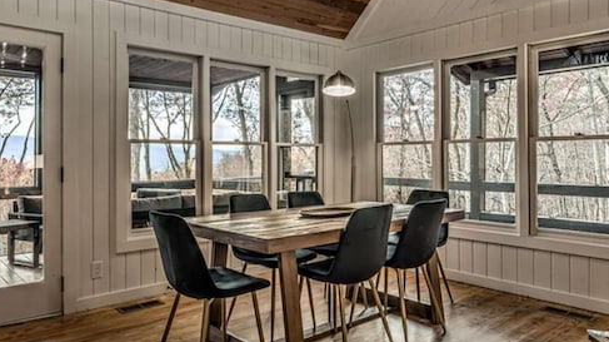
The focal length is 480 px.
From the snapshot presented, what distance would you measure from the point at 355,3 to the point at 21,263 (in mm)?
3977

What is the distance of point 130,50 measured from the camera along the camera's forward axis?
3919 mm

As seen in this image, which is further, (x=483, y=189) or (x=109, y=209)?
(x=483, y=189)

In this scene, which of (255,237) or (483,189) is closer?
(255,237)

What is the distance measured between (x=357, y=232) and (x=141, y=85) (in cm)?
246

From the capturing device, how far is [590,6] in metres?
3.86

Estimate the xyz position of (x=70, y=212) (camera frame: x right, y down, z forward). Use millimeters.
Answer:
(-1772, 312, 3487)

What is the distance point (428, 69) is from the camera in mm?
4967

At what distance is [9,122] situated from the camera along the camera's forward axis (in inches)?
128

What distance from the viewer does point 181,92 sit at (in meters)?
4.30

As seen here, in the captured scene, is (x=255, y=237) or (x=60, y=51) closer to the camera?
(x=255, y=237)

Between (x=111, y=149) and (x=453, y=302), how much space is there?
3035mm

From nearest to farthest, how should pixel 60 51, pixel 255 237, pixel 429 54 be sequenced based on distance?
pixel 255 237 < pixel 60 51 < pixel 429 54

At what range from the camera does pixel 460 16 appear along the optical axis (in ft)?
15.1

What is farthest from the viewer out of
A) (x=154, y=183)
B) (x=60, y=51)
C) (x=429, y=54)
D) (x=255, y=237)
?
(x=429, y=54)

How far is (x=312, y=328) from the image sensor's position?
3201 mm

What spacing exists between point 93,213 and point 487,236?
341 centimetres

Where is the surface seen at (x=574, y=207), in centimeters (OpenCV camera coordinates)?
(219, 30, 405)

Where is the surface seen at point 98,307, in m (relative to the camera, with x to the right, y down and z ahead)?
(-1.62, 1.07, 3.60)

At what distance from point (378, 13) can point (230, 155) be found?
2.17m

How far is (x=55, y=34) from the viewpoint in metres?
3.45

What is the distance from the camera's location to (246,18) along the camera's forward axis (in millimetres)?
4647

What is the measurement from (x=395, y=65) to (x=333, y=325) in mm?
2976
